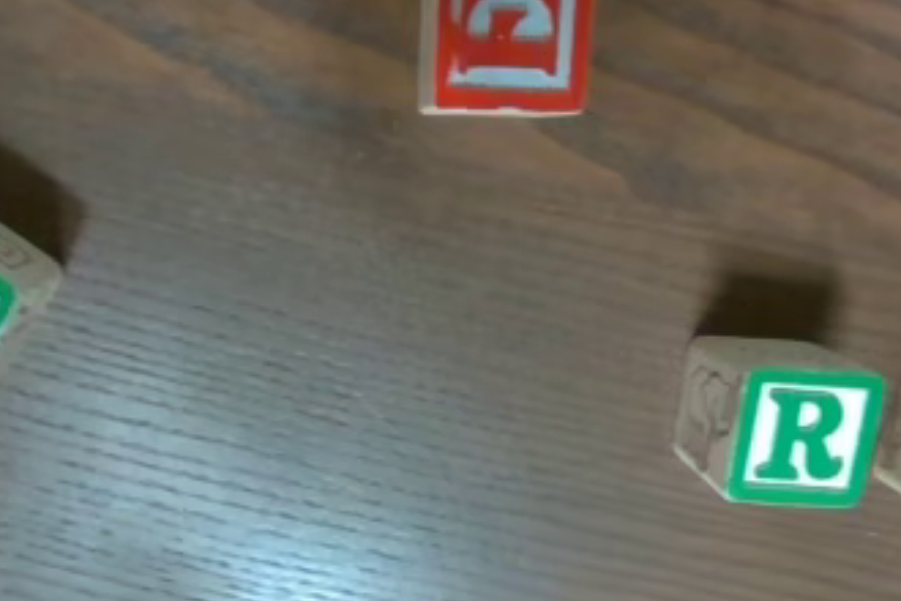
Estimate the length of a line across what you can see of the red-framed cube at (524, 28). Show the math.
Real size ≈ 3.1 cm
Endpoints: (421, 28), (591, 28)
Apparent size = 591 - 421 = 170 px
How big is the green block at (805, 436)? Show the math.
Real size ≈ 2.9 cm
Endpoints: (740, 425), (872, 449)
Apparent size = sqrt((872 - 740)^2 + (449 - 425)^2) = 134 px
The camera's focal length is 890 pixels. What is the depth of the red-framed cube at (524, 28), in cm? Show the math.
Distance = focal length * real size / apparent size = 890 * 3.1 / 170 = 16.2 cm
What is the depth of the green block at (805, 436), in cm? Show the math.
Distance = focal length * real size / apparent size = 890 * 2.9 / 134 = 19.3 cm
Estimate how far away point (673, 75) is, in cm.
19.5
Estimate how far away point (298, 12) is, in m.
0.189
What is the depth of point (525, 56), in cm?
16.4
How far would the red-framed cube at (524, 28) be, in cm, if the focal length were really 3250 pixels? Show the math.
Distance = focal length * real size / apparent size = 3250 * 3.1 / 170 = 59.3 cm
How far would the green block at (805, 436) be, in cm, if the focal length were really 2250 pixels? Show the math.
Distance = focal length * real size / apparent size = 2250 * 2.9 / 134 = 48.7 cm
